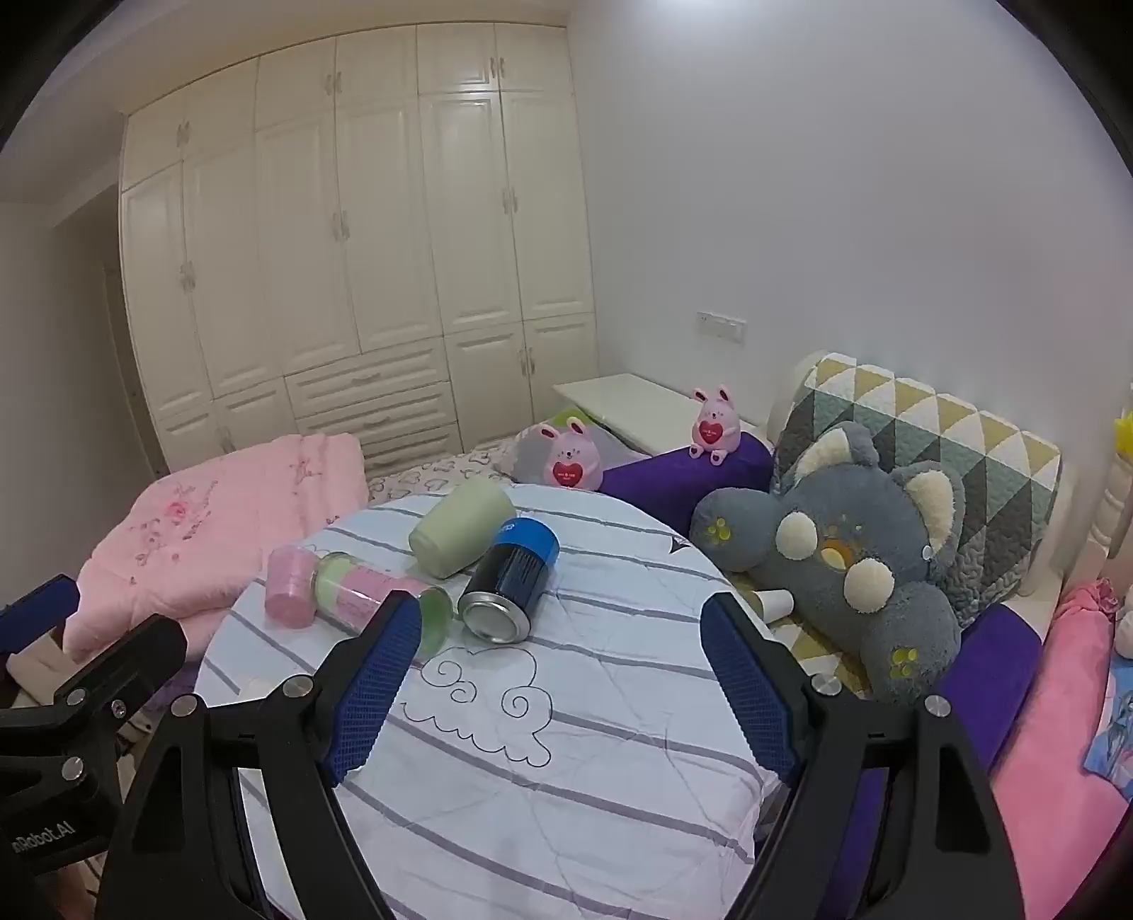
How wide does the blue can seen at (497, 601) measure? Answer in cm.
6.1 cm
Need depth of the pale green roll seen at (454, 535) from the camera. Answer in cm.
43.5 cm
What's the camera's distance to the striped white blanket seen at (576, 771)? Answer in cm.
24.9 cm
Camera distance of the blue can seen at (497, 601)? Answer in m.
0.340 m
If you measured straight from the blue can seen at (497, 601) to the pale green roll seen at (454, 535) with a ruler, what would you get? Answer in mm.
118 mm
